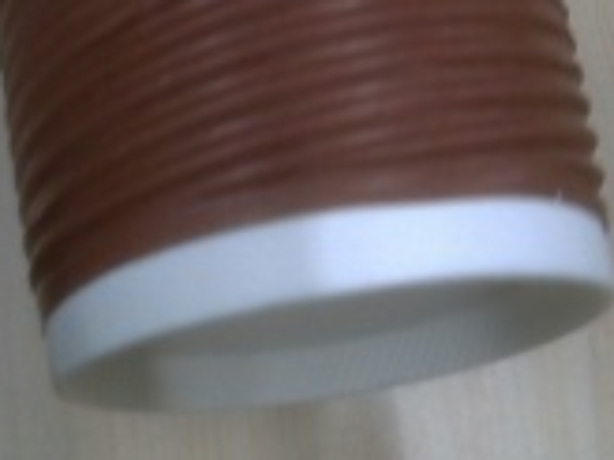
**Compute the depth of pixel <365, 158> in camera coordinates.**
2.8 in

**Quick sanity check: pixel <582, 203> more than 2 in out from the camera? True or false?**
true

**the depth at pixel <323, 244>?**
2.8 in

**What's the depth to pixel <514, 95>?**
3.0 in

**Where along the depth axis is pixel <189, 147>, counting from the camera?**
2.9 in

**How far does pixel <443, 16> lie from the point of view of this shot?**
3.0 in

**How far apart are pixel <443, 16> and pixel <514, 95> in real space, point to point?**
0.4 in

